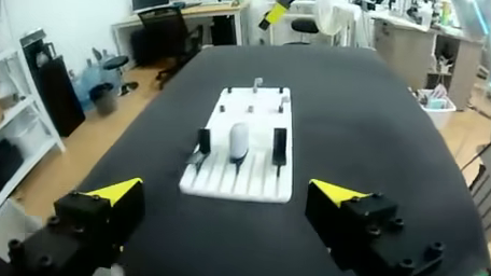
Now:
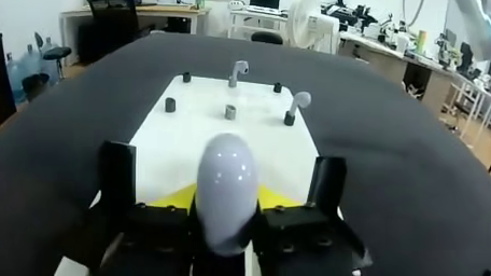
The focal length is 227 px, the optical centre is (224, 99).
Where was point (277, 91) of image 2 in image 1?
[281, 92]
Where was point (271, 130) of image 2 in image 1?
[271, 116]
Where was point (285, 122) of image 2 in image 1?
[279, 111]
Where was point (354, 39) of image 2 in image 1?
[382, 17]
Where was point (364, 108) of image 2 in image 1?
[342, 97]
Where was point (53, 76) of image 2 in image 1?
[115, 83]
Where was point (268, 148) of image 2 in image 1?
[267, 126]
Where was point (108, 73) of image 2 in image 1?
[182, 90]
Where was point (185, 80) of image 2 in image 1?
[229, 91]
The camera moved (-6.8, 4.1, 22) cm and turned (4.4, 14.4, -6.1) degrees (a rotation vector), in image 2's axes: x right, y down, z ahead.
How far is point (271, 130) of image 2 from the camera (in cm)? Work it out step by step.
Match in image 1: (271, 116)
Lens distortion: small
Without the rotation = (271, 116) rotated by (-4.4, -14.4, 6.1) degrees = (211, 135)
Disparity in x = 211 − 271 = -60 px
Pixels from centre = 211 − 224 = -13 px
Depth = (focal length × move right − pixels from centre × move ahead) / disparity = (227 × (-6.8) − (-13) × 22) / (-60) = (-1543.6 − (-286)) / (-60) = -1257.6 / (-60) = 21.0 cm
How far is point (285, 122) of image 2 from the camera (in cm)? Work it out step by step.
Match in image 1: (279, 111)
Lens distortion: small
Without the rotation = (279, 111) rotated by (-4.4, -14.4, 6.1) degrees = (219, 131)
Disparity in x = 219 − 285 = -66 px
Pixels from centre = 219 − 224 = -5 px
Depth = (focal length × move right − pixels from centre × move ahead) / disparity = (227 × (-6.8) − (-5) × 22) / (-66) = (-1543.6 − (-110)) / (-66) = -1433.6 / (-66) = 21.7 cm
